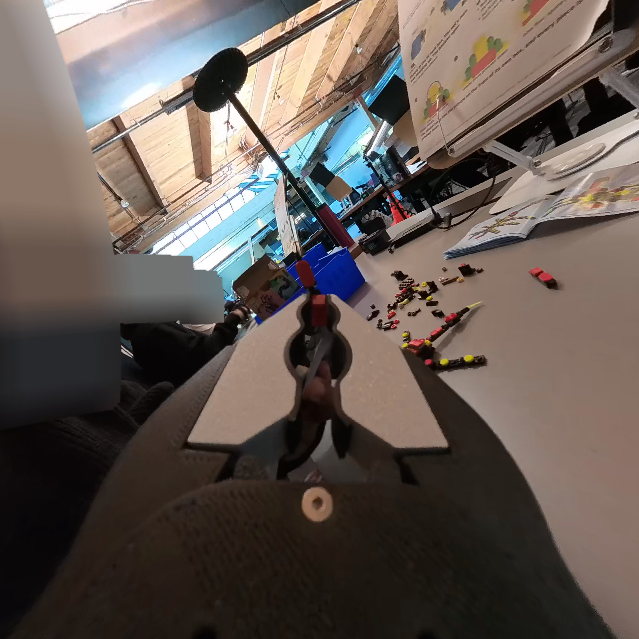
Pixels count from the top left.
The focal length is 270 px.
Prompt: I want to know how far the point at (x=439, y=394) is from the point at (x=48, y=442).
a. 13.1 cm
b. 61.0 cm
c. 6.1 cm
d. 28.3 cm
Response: d

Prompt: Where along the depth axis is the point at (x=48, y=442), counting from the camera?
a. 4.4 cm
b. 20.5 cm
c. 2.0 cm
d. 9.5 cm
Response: b

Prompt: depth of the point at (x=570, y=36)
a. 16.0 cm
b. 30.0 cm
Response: b

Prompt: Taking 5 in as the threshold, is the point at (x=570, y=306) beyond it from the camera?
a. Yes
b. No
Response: a

